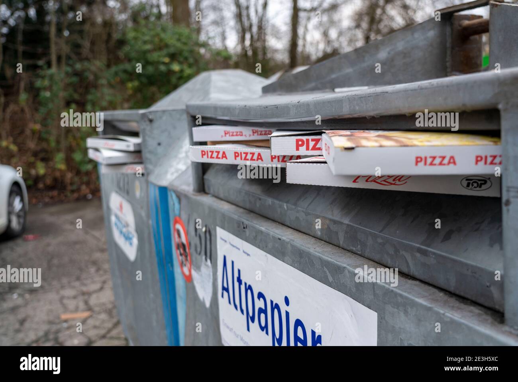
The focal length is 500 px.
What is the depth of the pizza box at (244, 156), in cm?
154.0
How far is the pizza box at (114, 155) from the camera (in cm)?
276.8
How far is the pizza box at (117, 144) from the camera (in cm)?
283.8
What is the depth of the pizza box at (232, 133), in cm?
176.4
